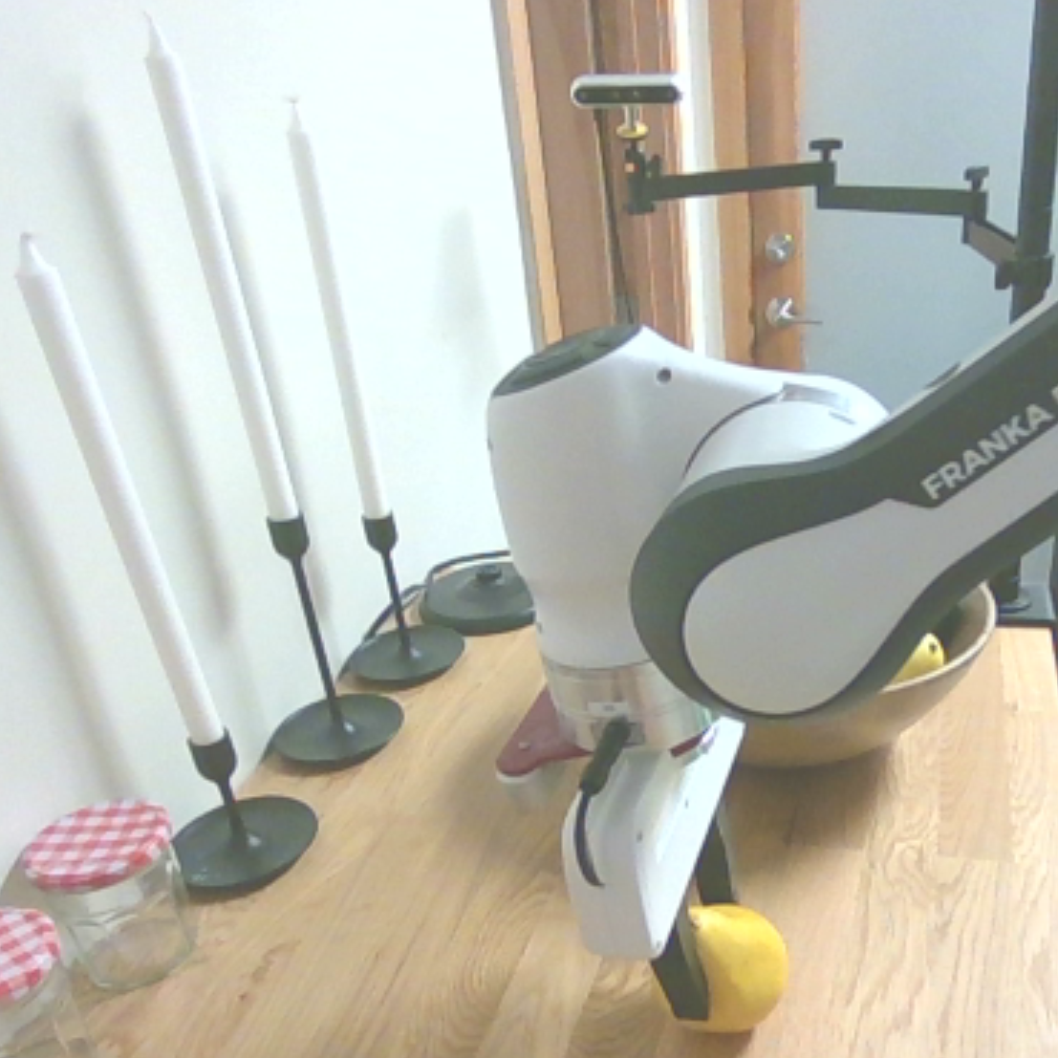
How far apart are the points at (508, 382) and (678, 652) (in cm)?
14.7
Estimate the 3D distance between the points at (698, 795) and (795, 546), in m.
0.226
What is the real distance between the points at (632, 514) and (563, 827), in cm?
13.7
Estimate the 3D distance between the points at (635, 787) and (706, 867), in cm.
15.4
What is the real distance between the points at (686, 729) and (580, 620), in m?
0.071
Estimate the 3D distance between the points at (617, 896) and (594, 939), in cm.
2.8
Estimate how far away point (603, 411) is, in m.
0.443
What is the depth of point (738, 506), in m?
0.370
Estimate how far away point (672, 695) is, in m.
0.502
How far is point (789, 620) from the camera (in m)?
0.370
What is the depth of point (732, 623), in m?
0.374
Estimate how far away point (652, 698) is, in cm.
49.9
